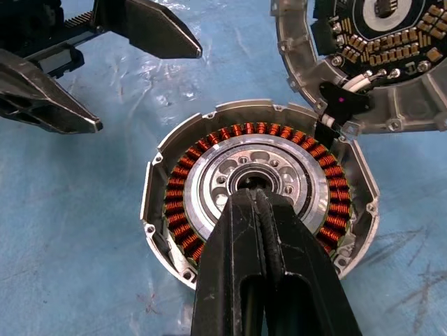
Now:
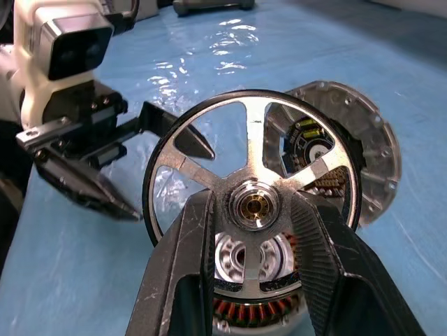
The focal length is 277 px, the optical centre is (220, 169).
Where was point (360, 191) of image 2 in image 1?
moved
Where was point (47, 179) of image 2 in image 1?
out of view
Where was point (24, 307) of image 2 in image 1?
out of view
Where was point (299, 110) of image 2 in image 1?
out of view
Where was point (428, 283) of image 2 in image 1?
out of view
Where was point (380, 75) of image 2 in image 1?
out of view
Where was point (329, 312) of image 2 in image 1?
on the gripper
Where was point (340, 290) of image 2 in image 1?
on the gripper
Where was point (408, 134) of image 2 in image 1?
out of view
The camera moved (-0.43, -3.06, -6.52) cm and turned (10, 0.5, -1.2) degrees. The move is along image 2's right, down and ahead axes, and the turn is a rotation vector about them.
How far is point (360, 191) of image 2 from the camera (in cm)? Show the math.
Match in image 1: it moved, so can't triangulate
Estimated depth ≈ 10.1 cm
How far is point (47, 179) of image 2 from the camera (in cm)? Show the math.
Match in image 1: out of view, so can't triangulate
Estimated depth ≈ 15.6 cm
